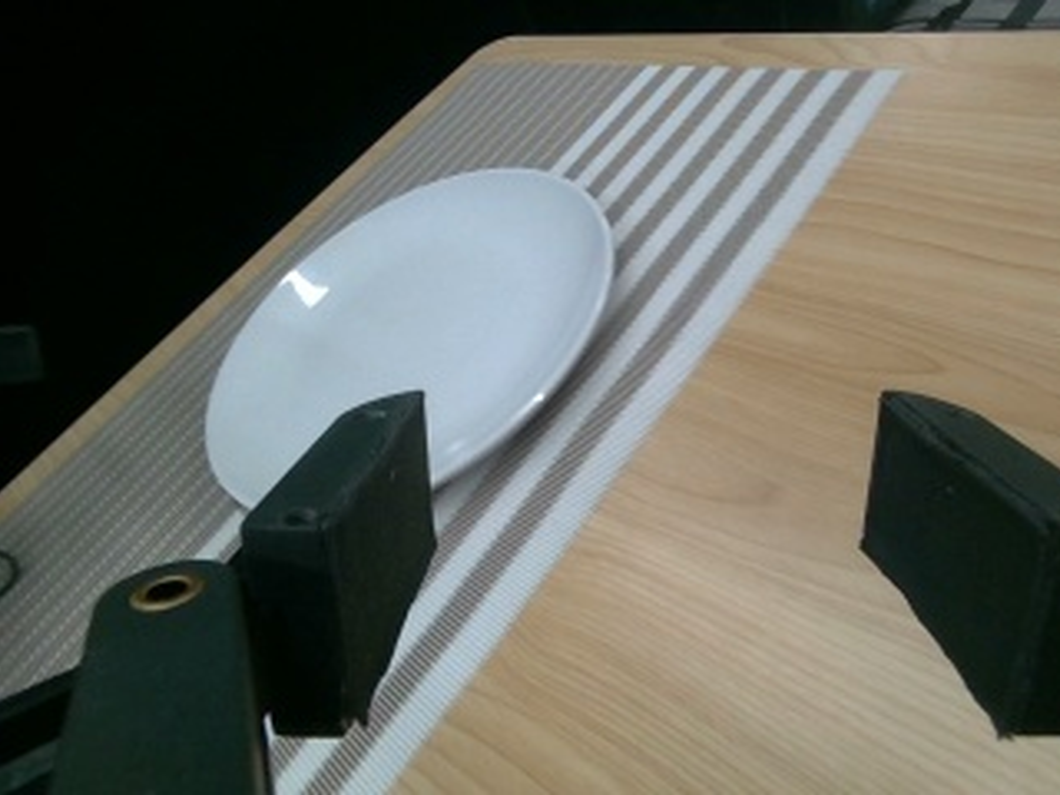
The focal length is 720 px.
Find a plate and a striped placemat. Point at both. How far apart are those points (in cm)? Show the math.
Plate: at (445, 303), depth: about 34.4 cm
Striped placemat: at (703, 150), depth: about 34.3 cm
Gap in the image plane: about 14.3 cm
Depth gap = 34.4 - 34.3 = 0.1 cm
Straight-line distance = sqrt(gap in the image plane^2 + depth gap^2) = sqrt(14.3^2 + 0.1^2) = 14.3 cm
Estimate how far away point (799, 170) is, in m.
0.31
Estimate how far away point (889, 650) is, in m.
0.18
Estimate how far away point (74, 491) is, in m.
0.36
